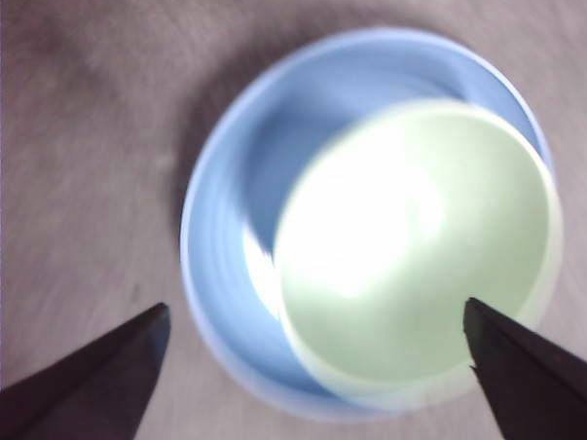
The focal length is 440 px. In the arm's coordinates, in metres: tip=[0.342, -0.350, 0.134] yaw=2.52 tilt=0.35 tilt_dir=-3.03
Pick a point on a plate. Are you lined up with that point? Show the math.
Plate: at (229, 255)
Spot straight below the gripper: (281, 260)
Error right in the picture ≈ -0.019 m
Error up in the picture ≈ -0.006 m
Picture right, in the arm's axes = (cos(yaw), sin(yaw)) = (cos(2.52), sin(2.52)) = (-0.813, 0.582)
Picture up, in the arm's axes = (-sin(yaw), cos(yaw)) = (-0.582, -0.813)
Move = error right * picture right + error up * picture up = -0.019 * (-0.813, 0.582) + (-0.006) * (-0.582, -0.813) = (0.019, -0.006) m
Goal = tip + move = (0.342, -0.350) + (0.019, -0.006) = (0.361, -0.356) m
Distance to move = sqrt(0.019^2 + (-0.006)^2) = 0.01992 m
Lined up (within 0.02 m)? 0.01992 < 0.02, so yes
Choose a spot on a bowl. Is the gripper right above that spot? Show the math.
Bowl: at (419, 255)
Spot straight below the gripper: (281, 260)
Error right in the picture ≈ 0.088 m
Error up in the picture ≈ -0.015 m
Picture right, in the arm's axes = (cos(yaw), sin(yaw)) = (cos(2.52), sin(2.52)) = (-0.813, 0.582)
Picture up, in the arm's axes = (-sin(yaw), cos(yaw)) = (-0.582, -0.813)
Move = error right * picture right + error up * picture up = 0.088 * (-0.813, 0.582) + (-0.015) * (-0.582, -0.813) = (-0.063, 0.063) m
Goal = tip + move = (0.342, -0.350) + (-0.063, 0.063) = (0.279, -0.287) m
Distance to move = sqrt((-0.063)^2 + 0.063^2) = 0.089 m
Lined up (within 0.02 m)? 0.089 >= 0.02, so no
